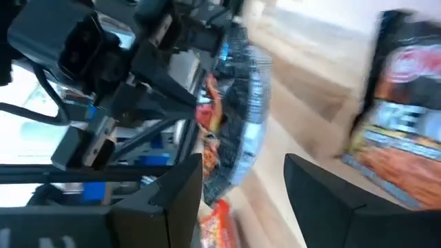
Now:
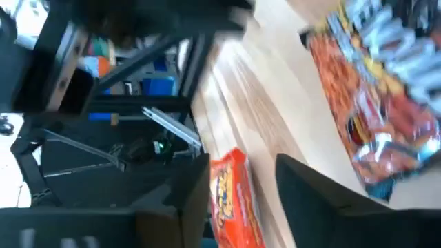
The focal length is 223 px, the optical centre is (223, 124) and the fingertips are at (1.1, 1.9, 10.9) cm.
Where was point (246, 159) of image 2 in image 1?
[231, 210]
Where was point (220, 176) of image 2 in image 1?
[209, 229]
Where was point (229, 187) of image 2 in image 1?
[217, 235]
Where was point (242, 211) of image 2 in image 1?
out of view
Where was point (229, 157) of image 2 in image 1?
[217, 209]
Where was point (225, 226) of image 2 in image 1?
out of view
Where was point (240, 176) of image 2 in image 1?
[227, 222]
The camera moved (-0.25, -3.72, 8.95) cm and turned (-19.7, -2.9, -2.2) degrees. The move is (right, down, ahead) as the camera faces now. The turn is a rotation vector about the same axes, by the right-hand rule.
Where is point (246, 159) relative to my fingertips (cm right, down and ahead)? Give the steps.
In image 1: (231, 210)
Lens distortion: small
Without the rotation = (231, 210) rotated by (19.7, 2.9, 2.2) degrees = (240, 130)
Disparity in y = 130 - 159 = -29 px
Pixels from centre = 130 - 124 = 6 px
Depth = (focal length * move down - pixels from centre * move ahead) / disparity = (223 * (-3.72) - 6 * 8.95) / (-29) = (-829.56 - 53.7) / (-29) = -883.26 / (-29) = 30.5 cm
Right of the camera = (x - centre x) * depth / focal length = (246 - 223) * 30.5 / 223 = 3.1 cm
Down from the camera = (y - centre y) * depth / focal length = (159 - 124) * 30.5 / 223 = 4.8 cm
Offset = (right, down, depth) - fingertips = (3.1, 4.8, 30.5) - (1.1, 1.9, 10.9) = (2.0, 2.9, 19.6) cm
Is that point where the fingertips would close? no
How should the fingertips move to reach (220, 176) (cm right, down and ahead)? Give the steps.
In image 1: (209, 229)
Lens distortion: small
Without the rotation = (209, 229) rotated by (19.7, 2.9, 2.2) degrees = (219, 145)
Disparity in y = 145 - 176 = -31 px
Pixels from centre = 145 - 124 = 21 px
Depth = (focal length * move down - pixels from centre * move ahead) / disparity = (223 * (-3.72) - 21 * 8.95) / (-31) = (-829.56 - 187.95) / (-31) = -1017.51 / (-31) = 32.8 cm
Right of the camera = (x - centre x) * depth / focal length = (220 - 223) * 32.8 / 223 = -0.4 cm
Down from the camera = (y - centre y) * depth / focal length = (176 - 124) * 32.8 / 223 = 7.6 cm
Offset = (right, down, depth) - fingertips = (-0.4, 7.6, 32.8) - (1.1, 1.9, 10.9) = (-1.5, 5.7, 21.9) cm
Is that point where the fingertips would close? no
